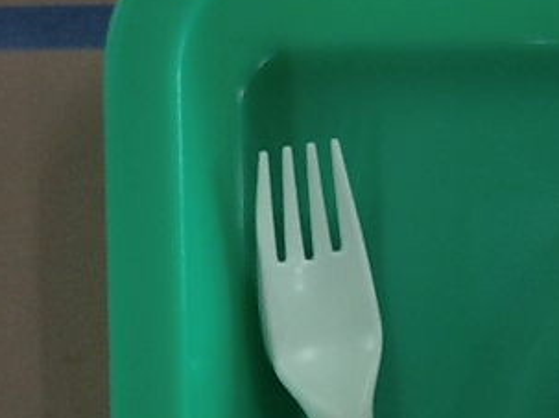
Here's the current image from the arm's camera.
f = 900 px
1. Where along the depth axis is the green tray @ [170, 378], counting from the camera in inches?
7.0
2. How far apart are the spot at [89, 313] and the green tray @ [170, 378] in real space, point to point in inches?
1.6
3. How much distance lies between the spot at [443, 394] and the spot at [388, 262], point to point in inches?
1.3
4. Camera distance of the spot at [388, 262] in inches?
7.9
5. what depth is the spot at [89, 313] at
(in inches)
8.4
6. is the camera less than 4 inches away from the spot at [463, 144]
no
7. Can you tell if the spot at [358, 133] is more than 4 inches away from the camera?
yes
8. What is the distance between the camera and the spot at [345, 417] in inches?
7.4
